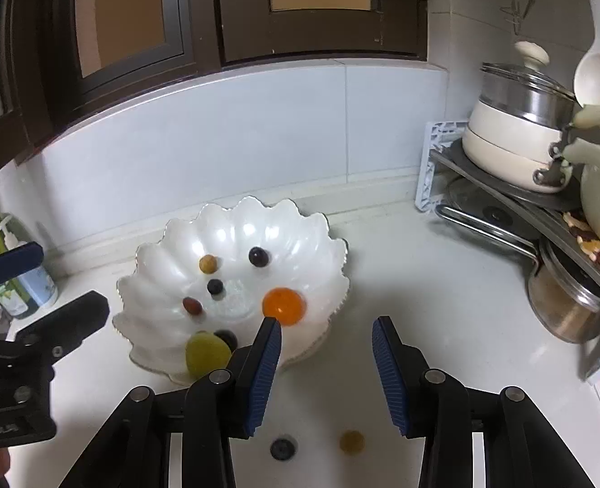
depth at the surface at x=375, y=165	17.7 in
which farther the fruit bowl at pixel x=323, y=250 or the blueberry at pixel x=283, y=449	the fruit bowl
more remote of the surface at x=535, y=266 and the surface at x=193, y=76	the surface at x=193, y=76
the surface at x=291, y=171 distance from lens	17.0 in
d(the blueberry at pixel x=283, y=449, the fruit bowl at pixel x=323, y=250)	8.9 in
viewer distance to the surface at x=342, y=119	15.4 in
